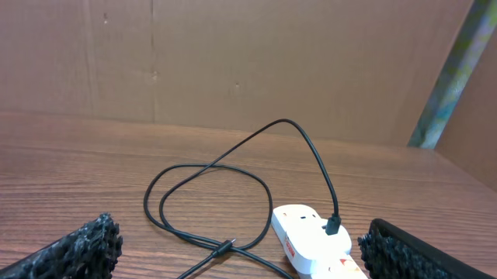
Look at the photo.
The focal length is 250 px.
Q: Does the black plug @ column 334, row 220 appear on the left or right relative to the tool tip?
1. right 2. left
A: 1
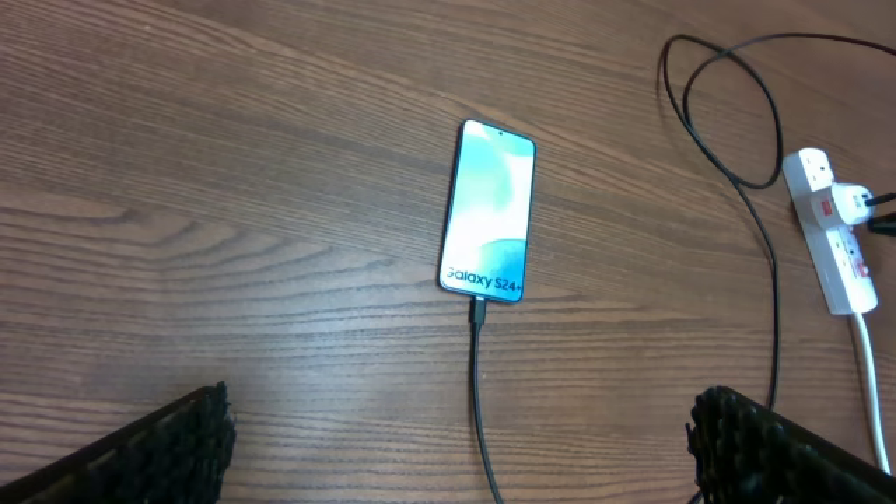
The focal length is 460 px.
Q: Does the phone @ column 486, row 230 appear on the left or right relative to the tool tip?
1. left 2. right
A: 2
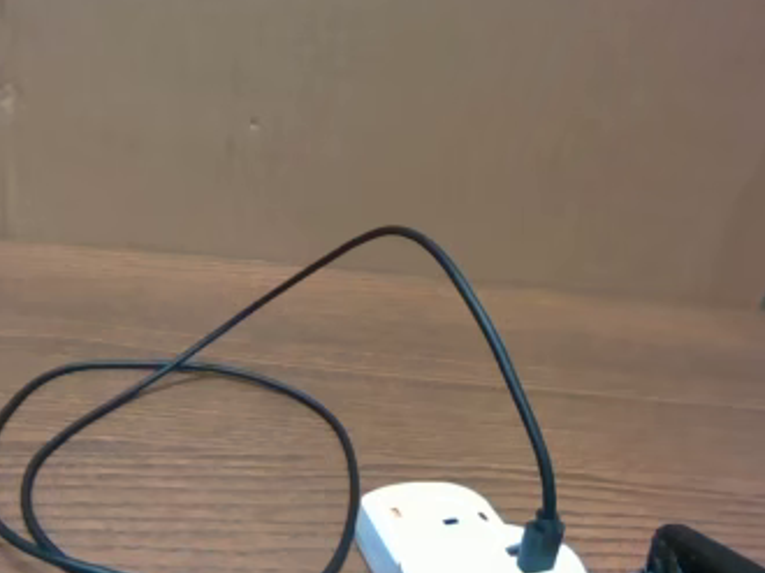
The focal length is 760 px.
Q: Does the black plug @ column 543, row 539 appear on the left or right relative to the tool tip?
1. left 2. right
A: 2
